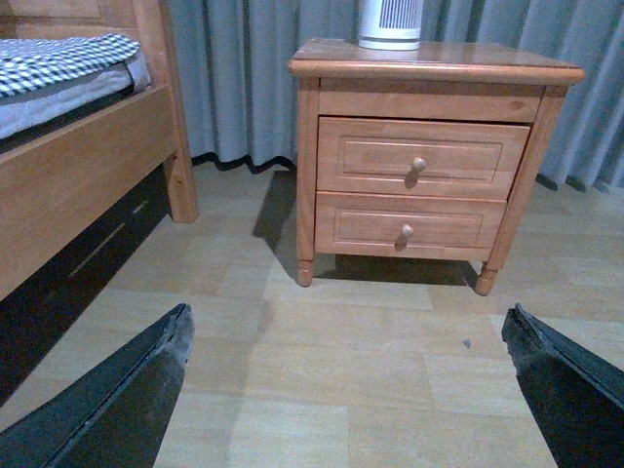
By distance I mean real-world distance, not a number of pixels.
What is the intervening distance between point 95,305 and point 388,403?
60.8cm

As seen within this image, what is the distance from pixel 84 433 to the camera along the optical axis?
0.202 ft

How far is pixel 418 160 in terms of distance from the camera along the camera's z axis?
707 mm

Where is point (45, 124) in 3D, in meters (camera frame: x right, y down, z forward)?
(-0.398, -0.172, 0.576)

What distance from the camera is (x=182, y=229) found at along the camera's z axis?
108.6 cm

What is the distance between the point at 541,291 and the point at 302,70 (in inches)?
28.08

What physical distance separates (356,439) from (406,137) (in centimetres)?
50.5

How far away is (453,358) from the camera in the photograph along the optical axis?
718 millimetres

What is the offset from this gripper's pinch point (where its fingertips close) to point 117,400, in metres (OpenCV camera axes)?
(-0.044, 0.007, -0.032)

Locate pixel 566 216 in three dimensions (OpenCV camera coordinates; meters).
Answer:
(0.798, -0.071, 1.205)

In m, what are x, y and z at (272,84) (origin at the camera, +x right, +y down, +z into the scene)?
(-0.116, -0.460, 1.150)

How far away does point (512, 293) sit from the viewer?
2.875 ft

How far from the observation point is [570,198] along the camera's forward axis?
1320 millimetres

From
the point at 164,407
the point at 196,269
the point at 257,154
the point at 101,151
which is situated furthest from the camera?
the point at 257,154

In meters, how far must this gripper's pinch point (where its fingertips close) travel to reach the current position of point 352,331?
0.700

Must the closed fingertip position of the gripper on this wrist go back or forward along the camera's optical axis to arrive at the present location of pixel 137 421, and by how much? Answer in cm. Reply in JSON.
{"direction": "back", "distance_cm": 2.5}

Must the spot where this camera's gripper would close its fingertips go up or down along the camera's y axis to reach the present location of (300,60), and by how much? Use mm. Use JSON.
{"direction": "up", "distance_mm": 312}

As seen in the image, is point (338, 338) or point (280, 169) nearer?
point (338, 338)

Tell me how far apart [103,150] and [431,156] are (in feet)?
1.885

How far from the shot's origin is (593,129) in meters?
1.243

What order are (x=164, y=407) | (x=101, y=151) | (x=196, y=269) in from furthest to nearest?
1. (x=196, y=269)
2. (x=101, y=151)
3. (x=164, y=407)

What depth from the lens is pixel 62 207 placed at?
57.1 centimetres

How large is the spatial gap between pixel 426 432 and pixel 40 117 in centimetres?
73.8

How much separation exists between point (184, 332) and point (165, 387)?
14 millimetres

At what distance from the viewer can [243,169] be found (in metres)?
1.469

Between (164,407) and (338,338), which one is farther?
(338,338)
